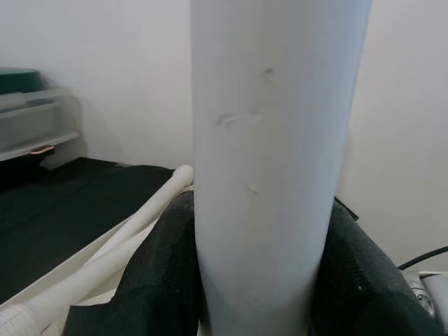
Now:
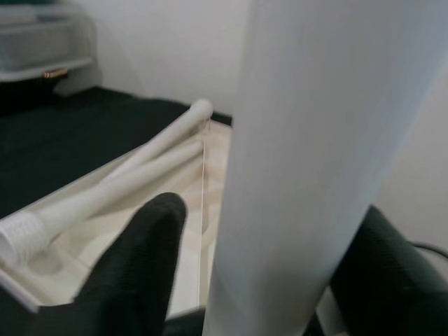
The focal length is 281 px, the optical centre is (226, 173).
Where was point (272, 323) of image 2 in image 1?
out of view
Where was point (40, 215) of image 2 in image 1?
[30, 305]
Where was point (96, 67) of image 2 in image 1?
[82, 139]
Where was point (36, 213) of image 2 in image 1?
[26, 303]
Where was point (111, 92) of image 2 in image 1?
[96, 162]
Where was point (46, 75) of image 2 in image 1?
[33, 153]
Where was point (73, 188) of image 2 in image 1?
[62, 269]
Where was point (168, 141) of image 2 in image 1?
[154, 209]
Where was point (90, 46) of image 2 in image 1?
[76, 121]
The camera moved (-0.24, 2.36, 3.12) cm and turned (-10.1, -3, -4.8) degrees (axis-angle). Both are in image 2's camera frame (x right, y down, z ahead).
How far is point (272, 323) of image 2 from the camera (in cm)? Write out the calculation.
In image 1: out of view, so can't triangulate
Depth ≈ 7.5 cm
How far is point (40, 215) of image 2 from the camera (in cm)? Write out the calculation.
In image 1: (30, 305)
Lens distortion: small
With the camera's turn undone = (30, 305) rotated by (10.1, 3, 4.8) degrees = (54, 231)
Shift in y = 231 - 215 = 16 px
Pixels from centre = 231 - 173 = 58 px
Depth = (focal length · move down - pixels from centre · move ahead) / shift = (281 · 2.36 - 58 · 3.12) / 16 = (663.16 - 180.96) / 16 = 482.2 / 16 = 30.1 cm
